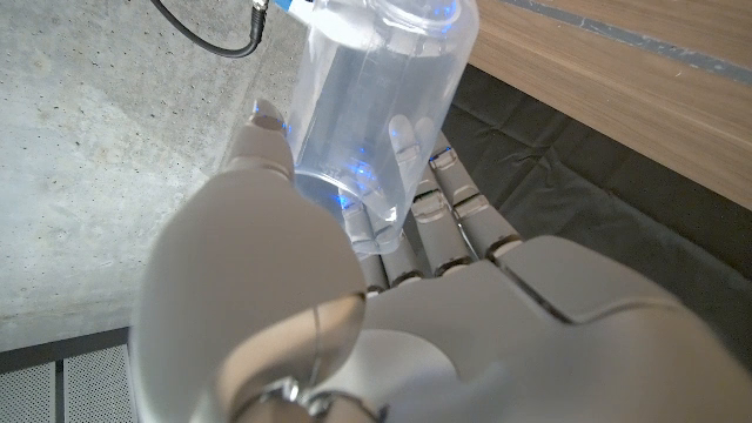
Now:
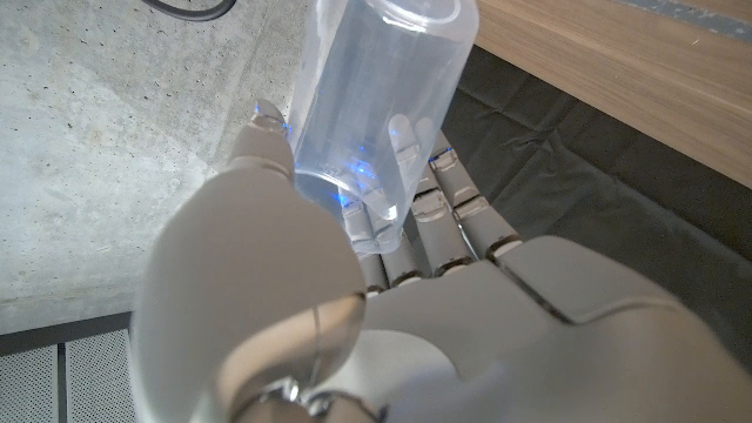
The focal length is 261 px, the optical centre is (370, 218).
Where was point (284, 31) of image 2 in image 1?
[288, 50]
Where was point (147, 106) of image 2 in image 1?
[153, 123]
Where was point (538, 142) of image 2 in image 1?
[535, 158]
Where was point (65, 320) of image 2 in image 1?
[64, 336]
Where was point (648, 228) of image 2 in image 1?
[642, 241]
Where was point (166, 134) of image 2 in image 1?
[171, 150]
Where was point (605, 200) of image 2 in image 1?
[601, 214]
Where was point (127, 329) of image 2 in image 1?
[126, 344]
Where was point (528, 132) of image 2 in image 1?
[525, 148]
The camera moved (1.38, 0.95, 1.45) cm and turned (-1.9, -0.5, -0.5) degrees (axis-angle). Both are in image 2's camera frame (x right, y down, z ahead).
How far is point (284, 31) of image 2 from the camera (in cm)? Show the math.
Match in image 1: (288, 50)
Lens distortion: small, but non-square pixels can throw off triangulation
Depth by eye ≈ 88.1 cm
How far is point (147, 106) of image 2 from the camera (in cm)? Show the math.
Match in image 1: (153, 123)
Lens distortion: small, but non-square pixels can throw off triangulation
Depth by eye ≈ 78.2 cm
